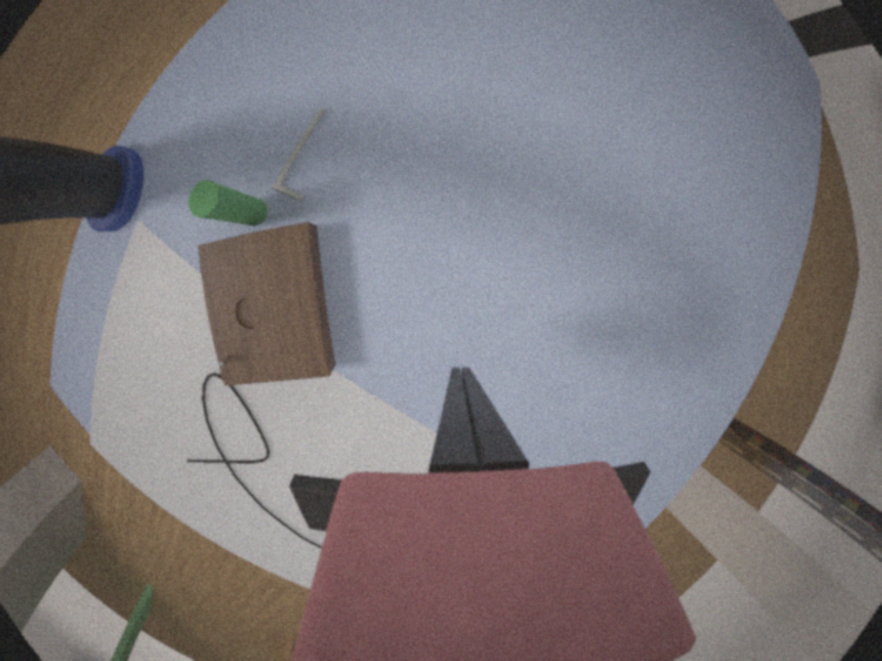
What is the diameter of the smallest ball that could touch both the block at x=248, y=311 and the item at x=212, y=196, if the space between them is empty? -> ~0.3 in
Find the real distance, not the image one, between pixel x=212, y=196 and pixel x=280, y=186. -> ~3.2 in
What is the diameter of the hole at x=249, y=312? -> ~1.0 in
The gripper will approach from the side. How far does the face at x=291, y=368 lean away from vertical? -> ~90°
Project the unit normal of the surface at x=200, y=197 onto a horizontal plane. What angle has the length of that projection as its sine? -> ~0°
